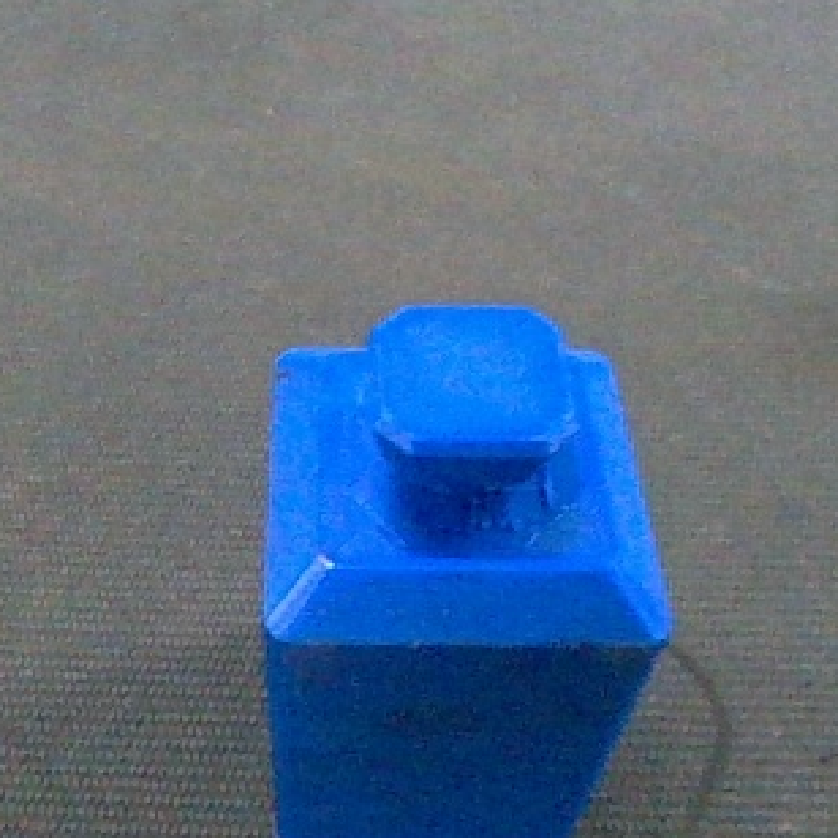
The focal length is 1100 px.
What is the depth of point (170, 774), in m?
0.179
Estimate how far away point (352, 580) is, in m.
0.115
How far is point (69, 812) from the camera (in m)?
0.174
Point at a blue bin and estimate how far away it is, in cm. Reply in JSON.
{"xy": [463, 594], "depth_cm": 11.5}
